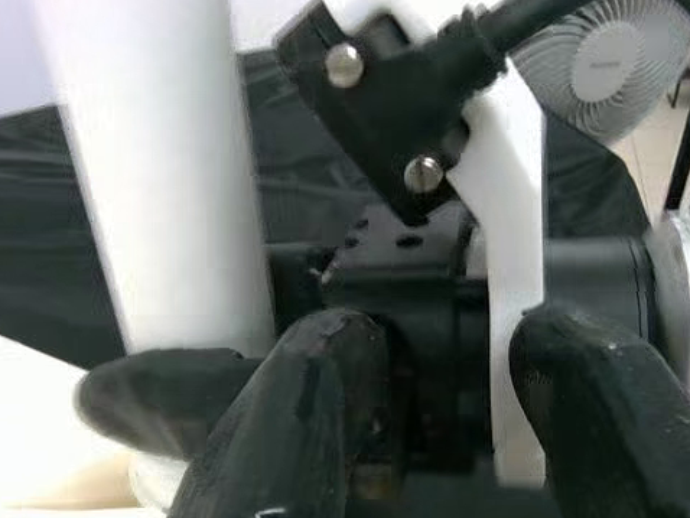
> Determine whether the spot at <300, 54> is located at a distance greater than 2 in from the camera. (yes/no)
yes
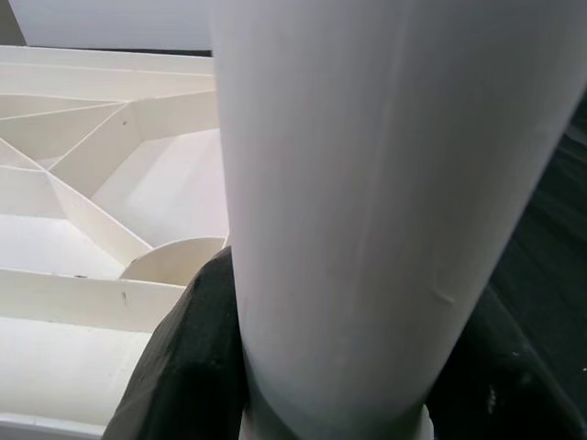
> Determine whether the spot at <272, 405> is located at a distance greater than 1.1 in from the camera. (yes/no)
yes
